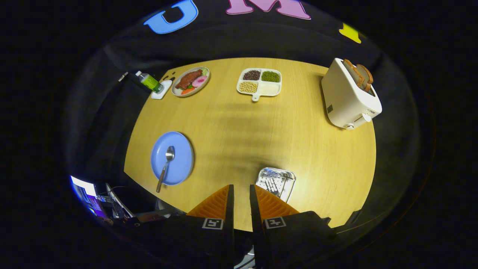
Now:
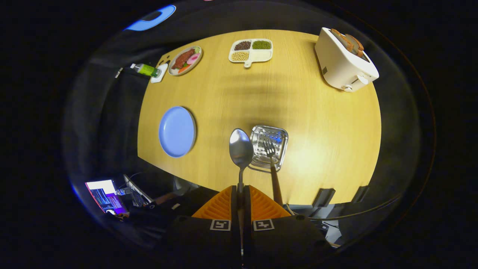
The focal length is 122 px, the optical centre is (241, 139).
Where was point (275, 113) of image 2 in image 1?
[279, 153]
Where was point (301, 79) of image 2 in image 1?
[306, 118]
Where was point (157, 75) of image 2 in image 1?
[159, 91]
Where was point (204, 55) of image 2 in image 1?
[210, 79]
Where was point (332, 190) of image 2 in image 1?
[328, 219]
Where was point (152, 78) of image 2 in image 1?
[153, 93]
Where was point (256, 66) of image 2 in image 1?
[263, 101]
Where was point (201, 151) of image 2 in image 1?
[196, 183]
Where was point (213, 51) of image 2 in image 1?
[221, 76]
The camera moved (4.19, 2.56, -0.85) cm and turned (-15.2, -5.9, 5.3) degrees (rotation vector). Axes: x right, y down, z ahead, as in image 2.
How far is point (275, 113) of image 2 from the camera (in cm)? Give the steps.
Same point in image 1: (279, 153)
Lens distortion: too large to triangulate
Estimated depth ≈ 31.4 cm
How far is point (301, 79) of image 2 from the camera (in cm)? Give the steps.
Same point in image 1: (306, 118)
Lens distortion: too large to triangulate
Estimated depth ≈ 28.2 cm
